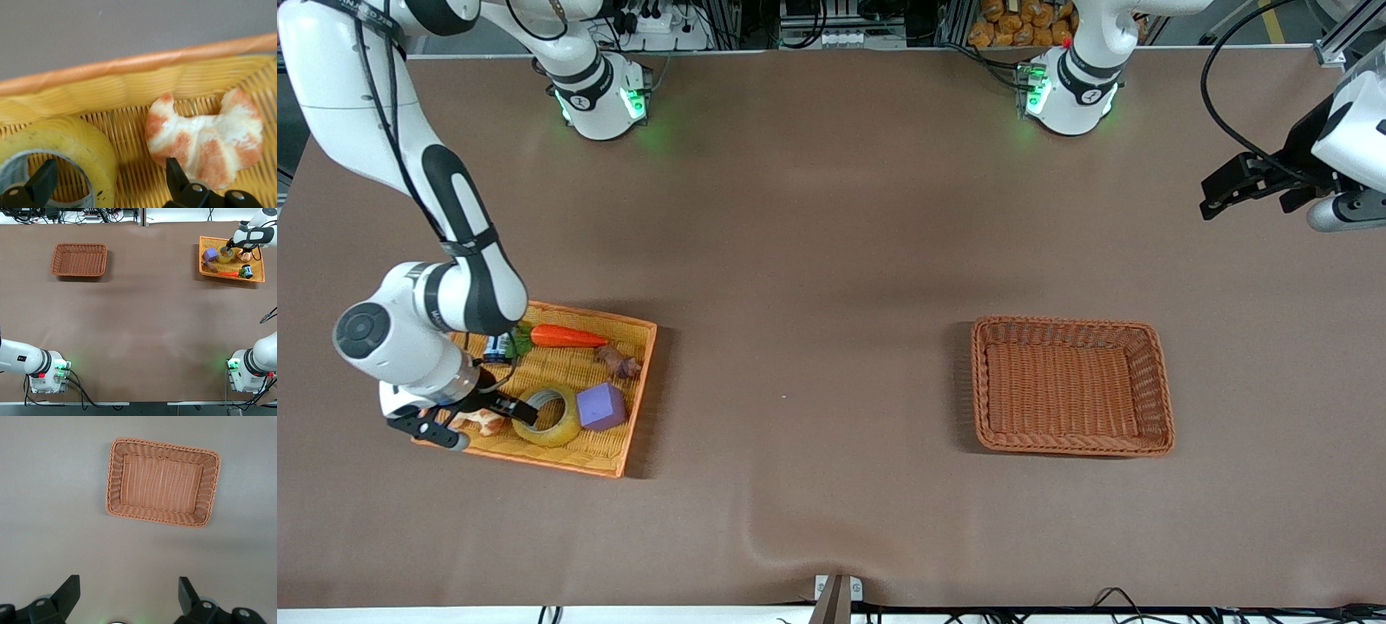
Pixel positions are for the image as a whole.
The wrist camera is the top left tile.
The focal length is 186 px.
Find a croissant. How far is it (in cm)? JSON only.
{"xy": [204, 143], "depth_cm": 15.2}
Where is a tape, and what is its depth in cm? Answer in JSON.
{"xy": [66, 140], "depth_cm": 14.0}
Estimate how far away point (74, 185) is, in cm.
19.7
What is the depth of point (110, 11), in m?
0.202
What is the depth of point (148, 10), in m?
0.200
